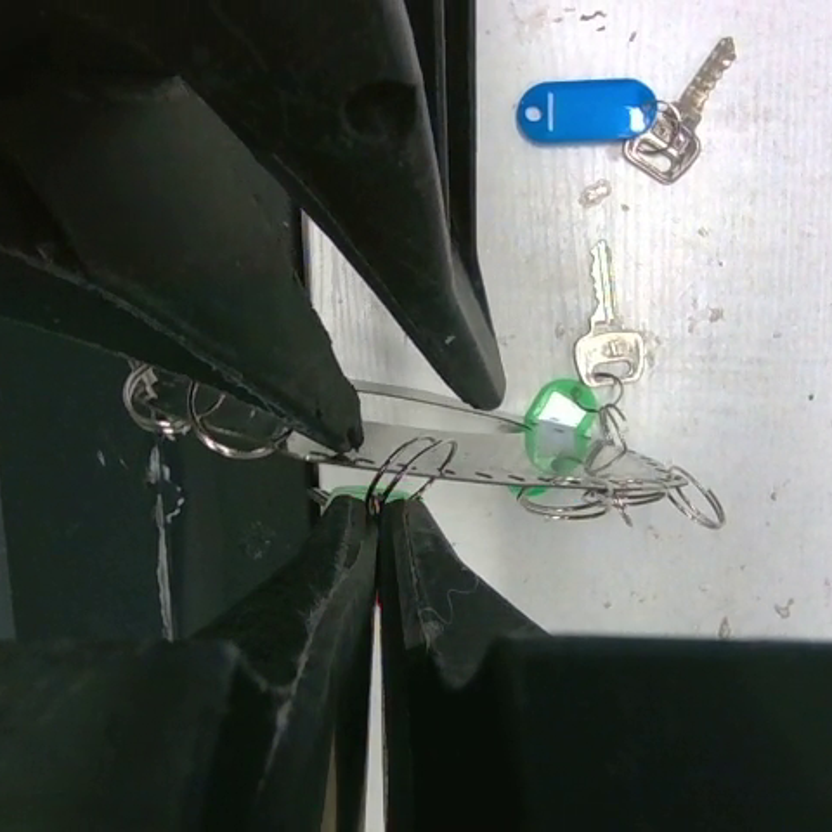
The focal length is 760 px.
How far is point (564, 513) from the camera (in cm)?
29.2
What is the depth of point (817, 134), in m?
0.265
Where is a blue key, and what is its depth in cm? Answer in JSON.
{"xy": [572, 111], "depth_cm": 27.0}
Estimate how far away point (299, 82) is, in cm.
7.1
